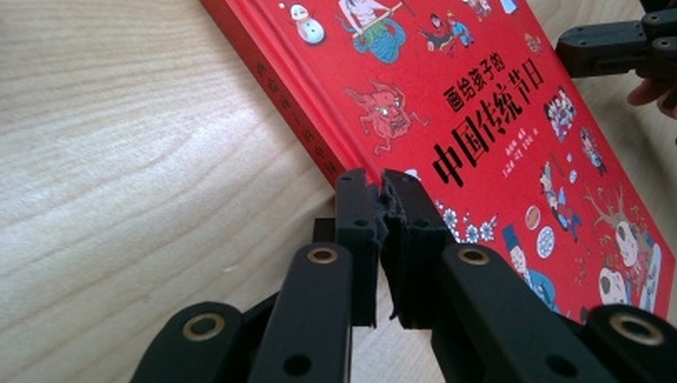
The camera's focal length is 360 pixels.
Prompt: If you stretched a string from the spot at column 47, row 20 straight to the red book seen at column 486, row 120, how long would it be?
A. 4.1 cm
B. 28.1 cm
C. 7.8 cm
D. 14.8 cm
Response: D

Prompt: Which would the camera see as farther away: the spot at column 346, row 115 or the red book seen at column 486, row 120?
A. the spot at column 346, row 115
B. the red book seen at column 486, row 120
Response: B

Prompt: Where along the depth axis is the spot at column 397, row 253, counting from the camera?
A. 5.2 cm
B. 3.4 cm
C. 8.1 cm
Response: C

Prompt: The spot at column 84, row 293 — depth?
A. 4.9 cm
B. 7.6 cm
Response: B

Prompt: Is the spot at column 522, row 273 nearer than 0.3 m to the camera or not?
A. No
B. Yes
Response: B

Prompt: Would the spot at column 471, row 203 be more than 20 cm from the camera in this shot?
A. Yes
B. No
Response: B

